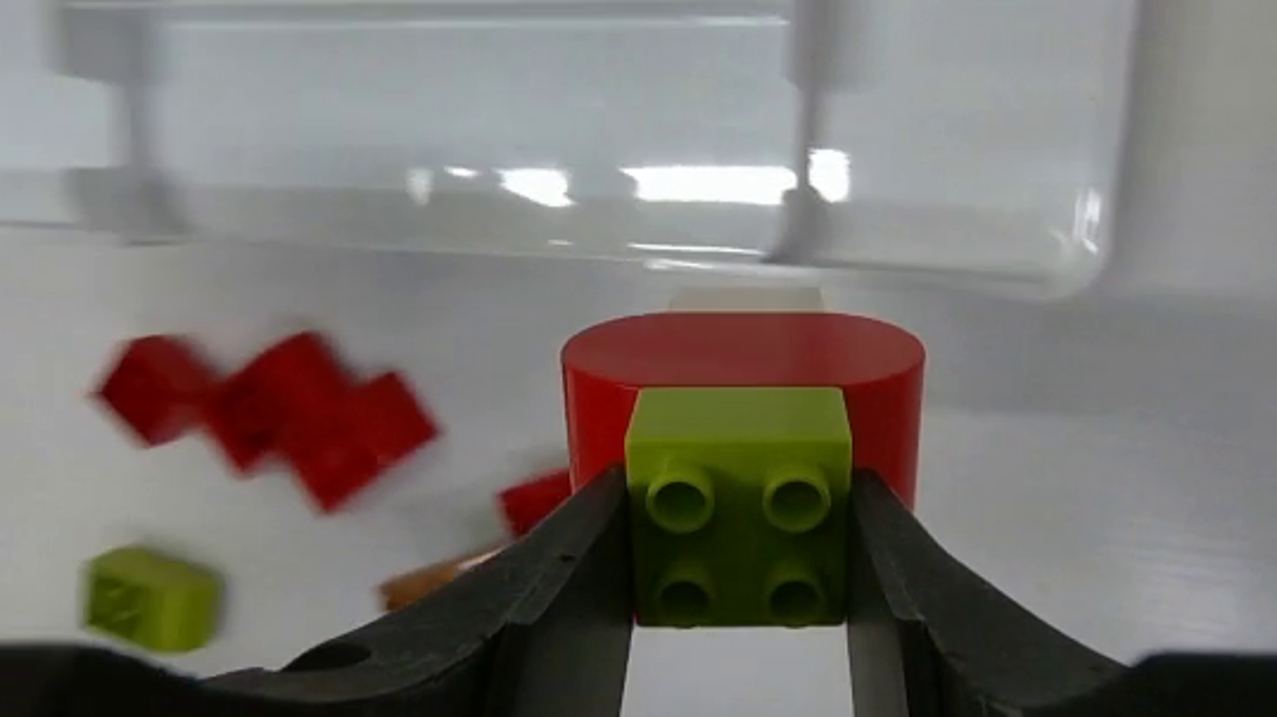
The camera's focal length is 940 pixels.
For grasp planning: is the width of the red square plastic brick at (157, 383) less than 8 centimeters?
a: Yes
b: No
a
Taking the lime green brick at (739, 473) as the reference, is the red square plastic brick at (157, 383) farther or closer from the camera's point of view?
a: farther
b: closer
a
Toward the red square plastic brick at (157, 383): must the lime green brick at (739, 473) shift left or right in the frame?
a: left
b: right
a
